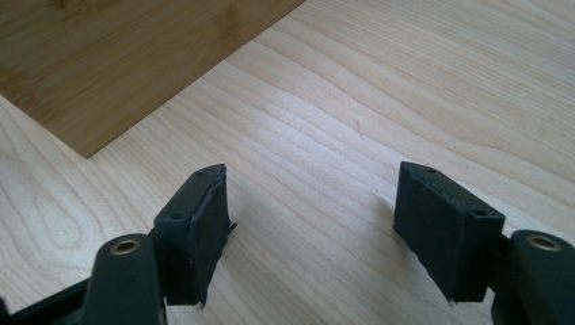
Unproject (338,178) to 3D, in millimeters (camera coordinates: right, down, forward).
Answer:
(20, 6, 115)

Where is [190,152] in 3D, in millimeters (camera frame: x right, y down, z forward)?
(-40, -4, 121)

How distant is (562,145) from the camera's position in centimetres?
11.9

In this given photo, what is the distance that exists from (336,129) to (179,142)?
0.067m

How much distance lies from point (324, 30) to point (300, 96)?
1.84 inches

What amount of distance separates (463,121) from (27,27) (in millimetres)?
155

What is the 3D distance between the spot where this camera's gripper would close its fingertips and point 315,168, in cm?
0.7

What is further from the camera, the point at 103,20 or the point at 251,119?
the point at 251,119

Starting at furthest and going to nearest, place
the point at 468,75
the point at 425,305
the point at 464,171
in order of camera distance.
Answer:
the point at 468,75 > the point at 464,171 > the point at 425,305

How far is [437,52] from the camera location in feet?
0.477

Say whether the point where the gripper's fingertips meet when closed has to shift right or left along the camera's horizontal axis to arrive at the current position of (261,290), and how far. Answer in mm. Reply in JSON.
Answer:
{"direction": "left", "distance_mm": 17}

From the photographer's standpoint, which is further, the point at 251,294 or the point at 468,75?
the point at 468,75

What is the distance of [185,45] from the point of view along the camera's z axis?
12.3cm

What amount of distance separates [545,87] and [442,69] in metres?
0.045

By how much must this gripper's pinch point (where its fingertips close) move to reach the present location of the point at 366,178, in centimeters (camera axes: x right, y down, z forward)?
(2.2, -0.1, 0.2)

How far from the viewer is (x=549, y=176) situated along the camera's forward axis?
0.370ft

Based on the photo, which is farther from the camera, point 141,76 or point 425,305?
point 141,76

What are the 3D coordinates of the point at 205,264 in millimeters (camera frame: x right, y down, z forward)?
(-19, 24, 69)

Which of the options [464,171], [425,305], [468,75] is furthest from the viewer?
[468,75]

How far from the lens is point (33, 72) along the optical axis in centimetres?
8.8

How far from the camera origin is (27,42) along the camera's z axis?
0.083 meters

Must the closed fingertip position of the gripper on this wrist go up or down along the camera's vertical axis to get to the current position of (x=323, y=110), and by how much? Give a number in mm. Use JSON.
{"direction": "up", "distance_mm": 30}

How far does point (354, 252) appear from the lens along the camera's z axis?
0.333 feet

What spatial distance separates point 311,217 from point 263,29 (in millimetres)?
104

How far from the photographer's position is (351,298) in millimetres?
95

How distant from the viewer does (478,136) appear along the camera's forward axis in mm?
122

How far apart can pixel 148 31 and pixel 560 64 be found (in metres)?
0.184
